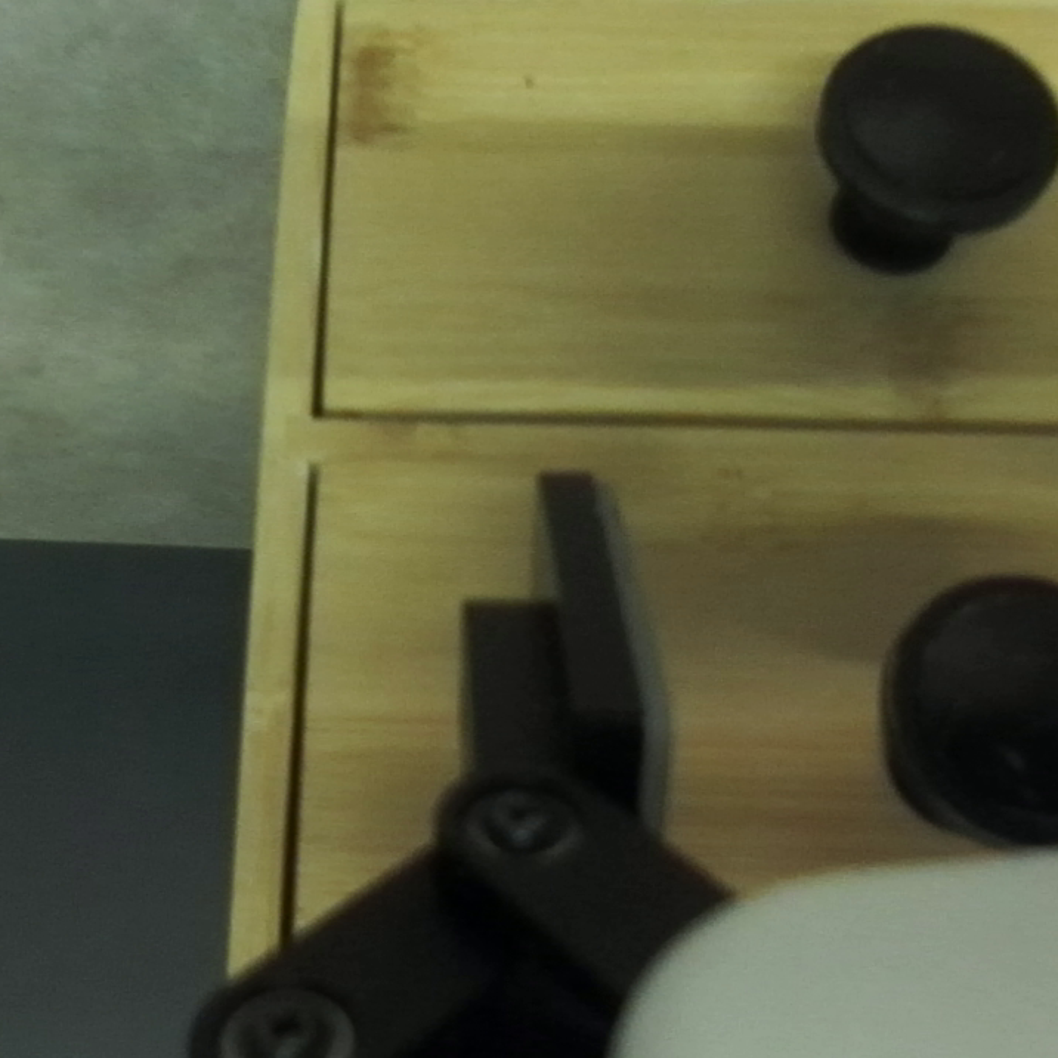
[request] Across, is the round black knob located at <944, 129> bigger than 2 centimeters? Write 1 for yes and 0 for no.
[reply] 1
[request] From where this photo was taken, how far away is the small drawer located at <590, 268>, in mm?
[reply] 211 millimeters.
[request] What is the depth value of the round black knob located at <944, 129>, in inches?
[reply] 7.8 inches.
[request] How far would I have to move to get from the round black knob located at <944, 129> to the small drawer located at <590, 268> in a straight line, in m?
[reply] 0.048 meters.
